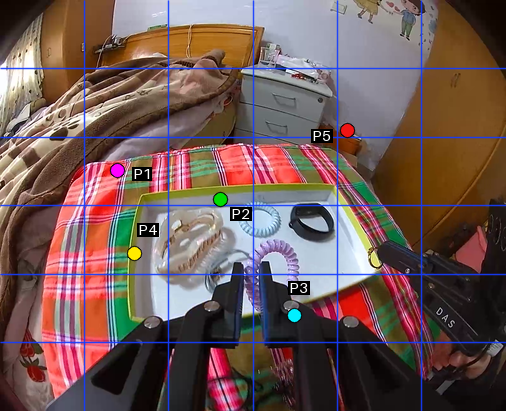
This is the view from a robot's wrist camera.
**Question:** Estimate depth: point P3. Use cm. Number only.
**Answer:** 7.2

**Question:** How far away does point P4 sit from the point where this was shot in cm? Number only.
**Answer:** 17.2

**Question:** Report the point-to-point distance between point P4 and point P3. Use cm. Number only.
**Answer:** 17.0

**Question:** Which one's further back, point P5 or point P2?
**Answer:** point P5

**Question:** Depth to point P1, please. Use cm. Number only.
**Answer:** 26.8

